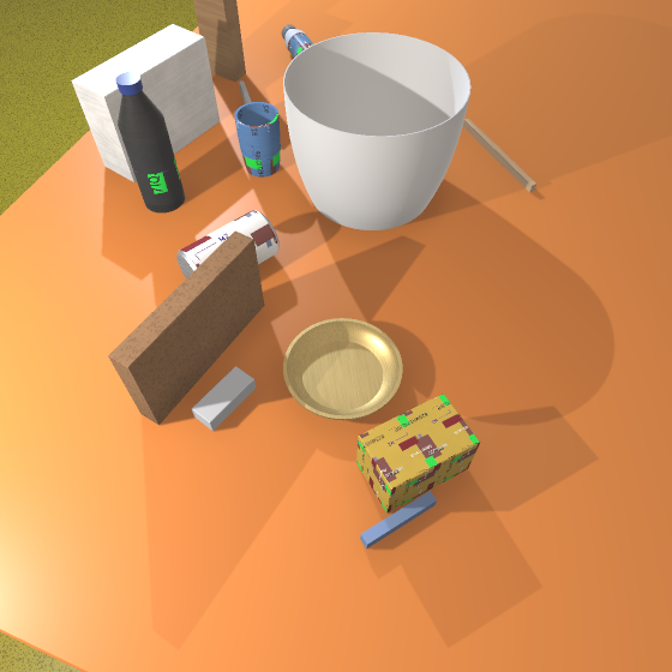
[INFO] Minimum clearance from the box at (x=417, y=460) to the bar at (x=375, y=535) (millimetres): 5 mm
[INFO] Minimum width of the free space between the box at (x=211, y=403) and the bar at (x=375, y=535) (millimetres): 201 mm
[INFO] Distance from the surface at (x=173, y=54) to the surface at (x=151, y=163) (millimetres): 184 mm
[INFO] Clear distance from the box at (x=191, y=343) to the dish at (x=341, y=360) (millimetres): 73 mm
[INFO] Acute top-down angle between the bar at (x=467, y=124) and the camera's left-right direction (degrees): 64 deg
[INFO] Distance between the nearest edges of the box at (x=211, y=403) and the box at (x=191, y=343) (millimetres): 27 mm
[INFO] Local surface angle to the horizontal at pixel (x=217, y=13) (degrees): 90 deg
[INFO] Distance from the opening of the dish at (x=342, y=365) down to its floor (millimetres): 19 mm
